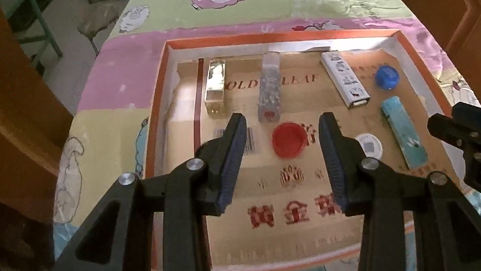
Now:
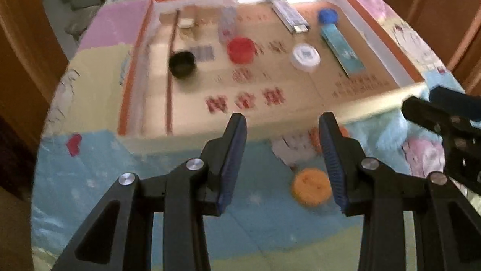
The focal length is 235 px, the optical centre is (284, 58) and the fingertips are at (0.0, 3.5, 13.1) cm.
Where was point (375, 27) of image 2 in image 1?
[434, 88]
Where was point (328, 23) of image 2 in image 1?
[389, 91]
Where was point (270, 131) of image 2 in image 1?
[324, 250]
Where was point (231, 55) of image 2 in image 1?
[277, 147]
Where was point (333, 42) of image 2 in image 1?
[395, 122]
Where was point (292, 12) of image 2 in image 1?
[347, 73]
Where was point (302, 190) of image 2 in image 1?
out of view
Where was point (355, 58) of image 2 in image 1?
[419, 145]
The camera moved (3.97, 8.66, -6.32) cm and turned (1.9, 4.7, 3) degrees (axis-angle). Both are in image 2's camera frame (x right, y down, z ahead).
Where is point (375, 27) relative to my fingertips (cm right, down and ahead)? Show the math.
Match in image 1: (434, 88)
Lens distortion: too large to triangulate
Estimated depth ≈ 29.9 cm
Right of the camera ≈ 12.3 cm
Down from the camera ≈ -4.2 cm
From the fingertips = (right, down, depth) − fingertips = (12.3, -4.2, 29.9) − (0.0, 3.5, 13.1) = (12.3, -7.7, 16.8) cm
Between the fingers? no
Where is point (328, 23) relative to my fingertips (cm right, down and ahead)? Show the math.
Match in image 1: (389, 91)
Lens distortion: small
Corrected for the turn = (389, 91) rotated by (-1.9, -4.7, -3) degrees = (369, 93)
Disparity in y = 93 − 23 = 70 px
Pixels from centre = 93 − 58 = 35 px
Depth = (focal length × move down − pixels from centre × move ahead) / disparity = (235 × 8.66 − 35 × (-6.32)) / 70 = (2035.1 − (-221.2)) / 70 = 2256.3 / 70 = 32.2 cm
Right of the camera = (x − centre x) × depth / focal length = (328 − 284) × 32.2 / 235 = 6.0 cm
Down from the camera = (y − centre y) × depth / focal length = (23 − 58) × 32.2 / 235 = -4.8 cm
From the fingertips = (right, down, depth) − fingertips = (6.0, -4.8, 32.2) − (0.0, 3.5, 13.1) = (6.0, -8.3, 19.1) cm
Between the fingers? no
